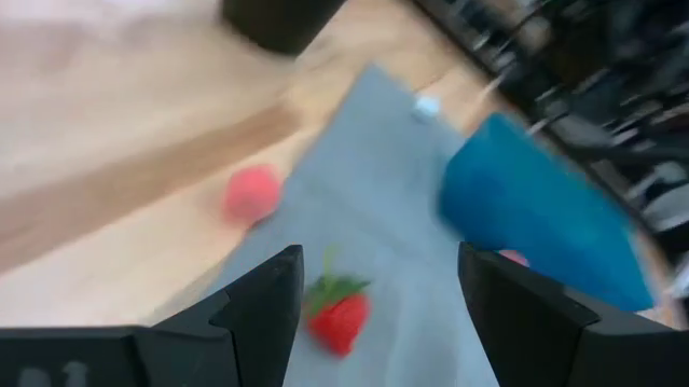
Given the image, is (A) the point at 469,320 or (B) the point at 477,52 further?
(B) the point at 477,52

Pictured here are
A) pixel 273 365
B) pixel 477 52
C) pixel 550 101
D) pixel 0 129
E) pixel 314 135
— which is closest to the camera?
pixel 273 365

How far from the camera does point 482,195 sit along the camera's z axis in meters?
0.269

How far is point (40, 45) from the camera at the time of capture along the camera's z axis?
0.196m

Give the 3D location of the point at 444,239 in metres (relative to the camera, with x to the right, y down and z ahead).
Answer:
(0.085, 0.039, 0.294)

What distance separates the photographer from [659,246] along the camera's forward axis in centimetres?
61.2

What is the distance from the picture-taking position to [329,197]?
249mm

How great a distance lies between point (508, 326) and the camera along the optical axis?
78mm

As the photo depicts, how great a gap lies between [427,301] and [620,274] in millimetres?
181

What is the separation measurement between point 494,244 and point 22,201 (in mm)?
295

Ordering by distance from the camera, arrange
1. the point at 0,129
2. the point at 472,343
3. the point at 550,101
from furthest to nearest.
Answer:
the point at 550,101 → the point at 472,343 → the point at 0,129

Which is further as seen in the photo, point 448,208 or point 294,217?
point 448,208

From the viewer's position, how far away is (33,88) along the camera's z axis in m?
0.180

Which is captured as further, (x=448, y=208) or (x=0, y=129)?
(x=448, y=208)

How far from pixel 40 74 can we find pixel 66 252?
4.19 inches

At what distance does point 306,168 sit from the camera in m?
0.254

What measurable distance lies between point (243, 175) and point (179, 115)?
6.7 cm

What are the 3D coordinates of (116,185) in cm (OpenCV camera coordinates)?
(-11.4, -0.4, 17.5)

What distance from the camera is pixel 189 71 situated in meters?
0.248

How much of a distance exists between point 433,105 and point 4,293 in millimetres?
417

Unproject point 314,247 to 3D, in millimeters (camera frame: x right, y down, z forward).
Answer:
(-19, 34, 217)

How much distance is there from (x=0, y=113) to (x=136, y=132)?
0.055 meters

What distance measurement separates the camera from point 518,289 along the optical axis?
0.074 meters
